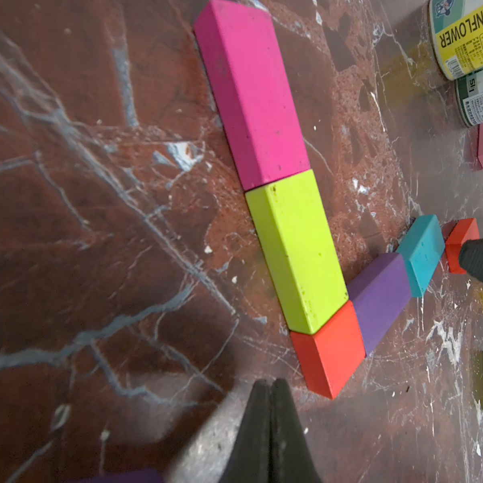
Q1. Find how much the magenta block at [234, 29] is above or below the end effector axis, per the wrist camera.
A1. 107 mm up

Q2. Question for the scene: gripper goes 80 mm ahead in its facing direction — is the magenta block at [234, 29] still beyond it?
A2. nope

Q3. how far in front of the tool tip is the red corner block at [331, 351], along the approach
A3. 22 mm

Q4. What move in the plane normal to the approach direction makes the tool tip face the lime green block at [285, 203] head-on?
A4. 6 mm to the right / 52 mm up

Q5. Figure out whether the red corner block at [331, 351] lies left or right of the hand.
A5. right

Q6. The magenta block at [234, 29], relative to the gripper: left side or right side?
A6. left

